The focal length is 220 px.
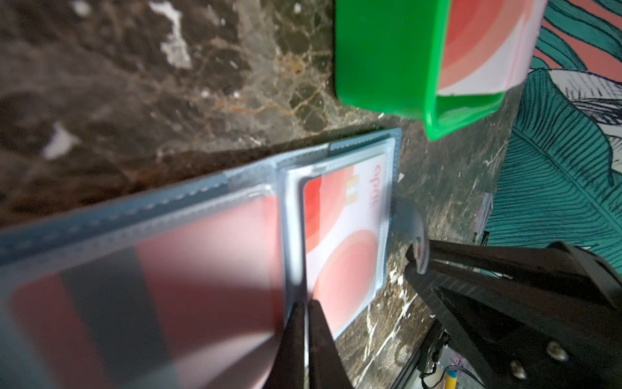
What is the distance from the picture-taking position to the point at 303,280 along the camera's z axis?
94 mm

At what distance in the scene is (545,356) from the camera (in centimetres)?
8.9

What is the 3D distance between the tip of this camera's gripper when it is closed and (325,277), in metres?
0.018

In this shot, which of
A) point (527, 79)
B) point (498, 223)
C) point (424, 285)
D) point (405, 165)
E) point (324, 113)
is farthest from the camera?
point (498, 223)

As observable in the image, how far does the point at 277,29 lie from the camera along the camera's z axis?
65mm

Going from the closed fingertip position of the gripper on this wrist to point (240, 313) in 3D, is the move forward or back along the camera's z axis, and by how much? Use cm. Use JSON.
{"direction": "back", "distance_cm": 1.8}

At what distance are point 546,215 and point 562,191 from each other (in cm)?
5.5

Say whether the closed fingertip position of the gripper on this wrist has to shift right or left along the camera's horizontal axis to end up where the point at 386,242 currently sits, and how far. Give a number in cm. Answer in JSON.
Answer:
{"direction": "right", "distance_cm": 5.5}

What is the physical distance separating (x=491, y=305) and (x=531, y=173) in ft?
1.873

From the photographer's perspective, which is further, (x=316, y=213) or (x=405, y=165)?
(x=405, y=165)

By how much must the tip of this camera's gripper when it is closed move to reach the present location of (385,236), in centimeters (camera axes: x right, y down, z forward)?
(5.3, -2.1, 4.8)

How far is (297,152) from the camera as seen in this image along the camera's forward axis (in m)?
0.081

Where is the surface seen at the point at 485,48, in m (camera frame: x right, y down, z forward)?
(0.057, -0.041, 0.068)

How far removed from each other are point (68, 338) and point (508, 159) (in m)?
0.693

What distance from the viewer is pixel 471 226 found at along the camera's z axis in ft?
1.222

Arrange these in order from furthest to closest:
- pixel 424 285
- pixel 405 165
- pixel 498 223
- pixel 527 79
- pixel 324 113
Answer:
1. pixel 498 223
2. pixel 527 79
3. pixel 405 165
4. pixel 424 285
5. pixel 324 113

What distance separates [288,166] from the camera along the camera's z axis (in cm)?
7.8

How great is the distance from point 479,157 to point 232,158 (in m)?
0.340

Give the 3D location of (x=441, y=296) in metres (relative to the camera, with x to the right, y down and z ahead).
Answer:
(0.070, 0.052, 0.112)

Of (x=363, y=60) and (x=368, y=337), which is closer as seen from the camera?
(x=363, y=60)

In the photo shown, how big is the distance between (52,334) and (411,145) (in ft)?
0.552

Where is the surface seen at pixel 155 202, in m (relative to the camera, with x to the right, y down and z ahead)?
(-0.036, 0.003, 0.053)

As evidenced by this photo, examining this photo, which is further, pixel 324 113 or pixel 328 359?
pixel 324 113

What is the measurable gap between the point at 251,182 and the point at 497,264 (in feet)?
0.406

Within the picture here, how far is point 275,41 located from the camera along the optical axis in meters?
0.066

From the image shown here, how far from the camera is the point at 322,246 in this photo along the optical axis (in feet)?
0.325

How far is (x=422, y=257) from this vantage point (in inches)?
4.15
